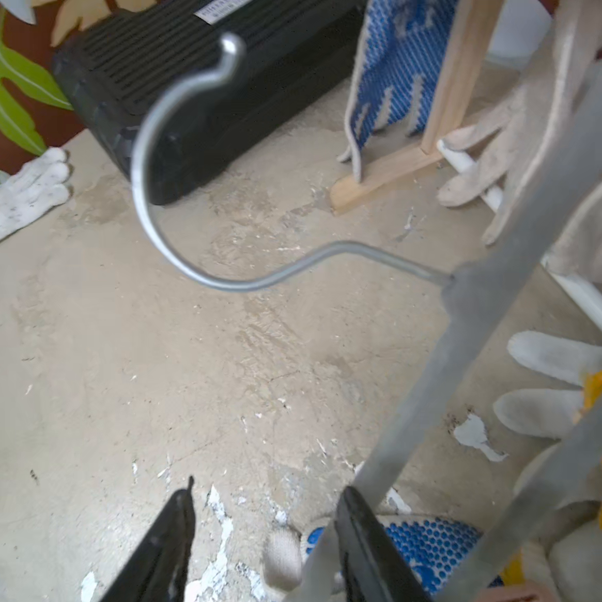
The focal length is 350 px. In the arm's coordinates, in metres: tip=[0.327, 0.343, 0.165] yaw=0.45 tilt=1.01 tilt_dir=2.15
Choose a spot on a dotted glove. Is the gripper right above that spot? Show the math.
Dotted glove: at (412, 541)
Where the gripper would land: (309, 520)
Error right in the picture ≈ 0.058 m
Error up in the picture ≈ -0.009 m
Picture right, in the arm's axes = (cos(yaw), sin(yaw)) = (cos(0.45), sin(0.45)) = (0.900, 0.435)
Picture up, in the arm's axes = (-sin(yaw), cos(yaw)) = (-0.435, 0.900)
Move = error right × picture right + error up × picture up = 0.058 × (0.900, 0.435) + (-0.009) × (-0.435, 0.900) = (0.056, 0.017) m
Goal = tip + move = (0.327, 0.343) + (0.056, 0.017) = (0.383, 0.360) m
Length of the move = √(0.056² + 0.017²) = 0.059 m
Lined up (within 0.02 m)? 0.059 ≥ 0.02, so no
